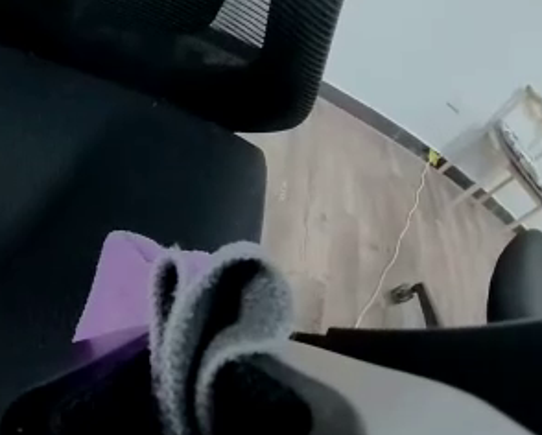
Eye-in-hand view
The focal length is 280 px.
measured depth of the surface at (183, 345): 7.8 cm
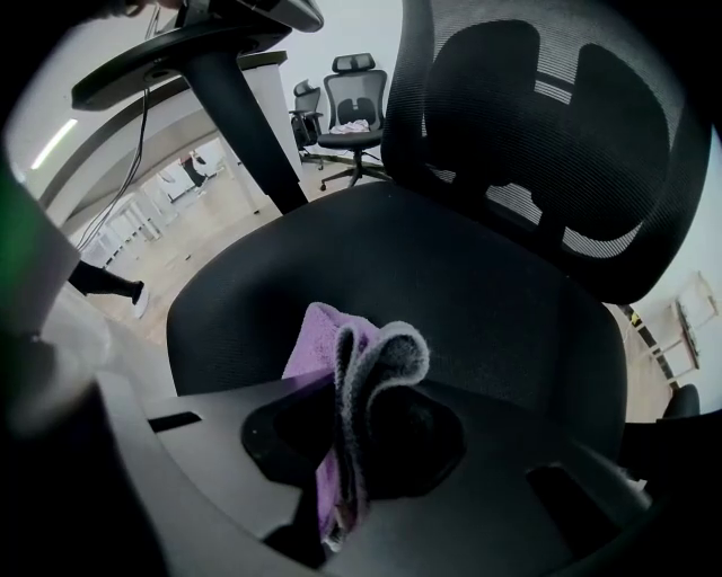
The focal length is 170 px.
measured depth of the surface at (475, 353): 11.1 cm
